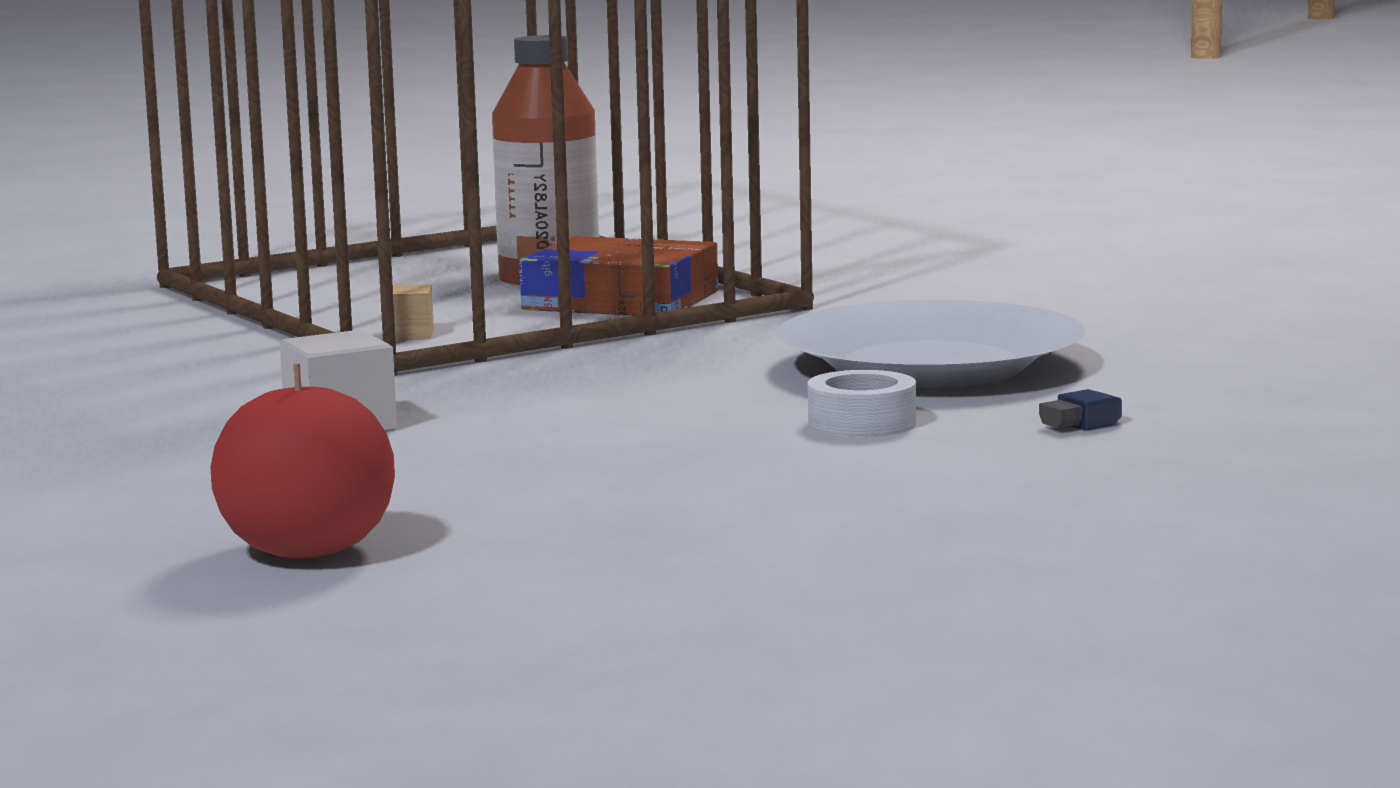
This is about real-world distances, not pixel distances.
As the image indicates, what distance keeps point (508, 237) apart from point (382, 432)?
0.523 metres

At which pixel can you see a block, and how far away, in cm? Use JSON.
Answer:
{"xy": [413, 312], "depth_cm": 137.7}

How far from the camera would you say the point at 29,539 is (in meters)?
1.040

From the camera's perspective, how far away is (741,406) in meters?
1.222

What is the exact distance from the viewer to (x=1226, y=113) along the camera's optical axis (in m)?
2.138

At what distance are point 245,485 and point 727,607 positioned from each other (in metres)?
0.184

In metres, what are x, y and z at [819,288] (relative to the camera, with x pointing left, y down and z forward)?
(-0.066, -0.058, 1.485)

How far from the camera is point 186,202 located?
1.483m

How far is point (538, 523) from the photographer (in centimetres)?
104.4

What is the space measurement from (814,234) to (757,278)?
19.4 centimetres

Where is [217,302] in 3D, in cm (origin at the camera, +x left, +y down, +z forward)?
(26.2, -5.0, 146.2)

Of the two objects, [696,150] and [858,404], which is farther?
[696,150]

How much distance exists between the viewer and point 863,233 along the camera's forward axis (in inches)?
64.98

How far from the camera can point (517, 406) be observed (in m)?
1.233

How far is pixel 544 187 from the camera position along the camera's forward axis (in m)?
1.499

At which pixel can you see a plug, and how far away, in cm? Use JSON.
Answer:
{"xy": [1082, 410], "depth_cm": 116.2}

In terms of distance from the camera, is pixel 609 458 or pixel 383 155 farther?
pixel 383 155

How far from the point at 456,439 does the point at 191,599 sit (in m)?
0.235

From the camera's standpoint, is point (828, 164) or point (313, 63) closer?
point (313, 63)
